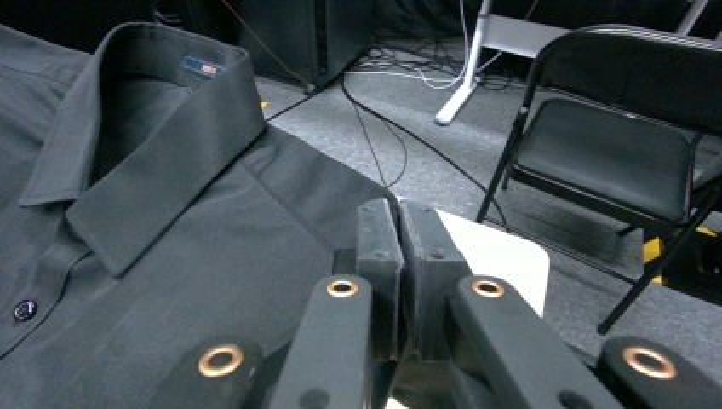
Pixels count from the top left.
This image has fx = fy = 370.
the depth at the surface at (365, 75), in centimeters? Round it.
Depth: 214 cm.

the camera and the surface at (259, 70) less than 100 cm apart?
no

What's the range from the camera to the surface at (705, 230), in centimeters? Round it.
I'd estimate 124 cm.

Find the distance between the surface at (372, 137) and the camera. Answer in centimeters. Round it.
Maybe 171 cm.

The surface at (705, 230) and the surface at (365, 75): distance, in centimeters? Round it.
Looks like 167 cm.

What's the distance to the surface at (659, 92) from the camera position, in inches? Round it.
Roughly 27 in.

